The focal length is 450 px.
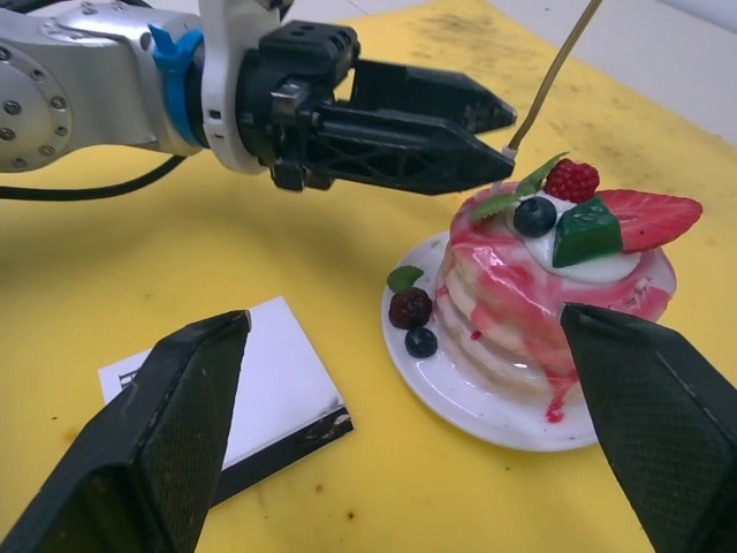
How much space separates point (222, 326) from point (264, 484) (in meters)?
0.109

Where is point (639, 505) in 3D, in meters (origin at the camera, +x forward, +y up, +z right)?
(0.075, -0.040, 0.046)

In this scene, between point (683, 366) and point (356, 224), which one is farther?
point (356, 224)

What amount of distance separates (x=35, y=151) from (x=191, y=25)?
87 millimetres

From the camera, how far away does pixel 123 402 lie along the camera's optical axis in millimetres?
64

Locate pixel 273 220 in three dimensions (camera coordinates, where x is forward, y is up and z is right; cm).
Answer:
(25.8, 3.0, -5.5)

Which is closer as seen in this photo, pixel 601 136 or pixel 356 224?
pixel 356 224

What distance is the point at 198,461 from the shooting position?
0.242 feet

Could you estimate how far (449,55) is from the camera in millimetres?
404

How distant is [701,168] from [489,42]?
0.732ft

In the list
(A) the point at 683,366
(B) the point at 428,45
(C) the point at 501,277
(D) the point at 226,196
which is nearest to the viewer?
(A) the point at 683,366

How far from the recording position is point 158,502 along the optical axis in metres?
0.061

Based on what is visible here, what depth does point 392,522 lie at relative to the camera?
16.2 centimetres

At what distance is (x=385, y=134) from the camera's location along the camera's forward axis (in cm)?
15.6

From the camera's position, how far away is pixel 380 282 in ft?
0.763

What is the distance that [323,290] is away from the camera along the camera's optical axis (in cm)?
22.8

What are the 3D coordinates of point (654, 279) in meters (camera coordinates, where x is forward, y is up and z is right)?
(0.150, -0.002, 0.097)

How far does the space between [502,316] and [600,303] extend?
0.105 feet

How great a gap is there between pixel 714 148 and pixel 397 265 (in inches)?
10.91

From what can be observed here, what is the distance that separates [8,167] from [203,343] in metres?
0.183

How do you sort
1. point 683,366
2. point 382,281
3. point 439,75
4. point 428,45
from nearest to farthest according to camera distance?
point 683,366
point 439,75
point 382,281
point 428,45

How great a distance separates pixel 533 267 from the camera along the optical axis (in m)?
0.153

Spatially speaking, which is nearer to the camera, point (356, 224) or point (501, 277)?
point (501, 277)
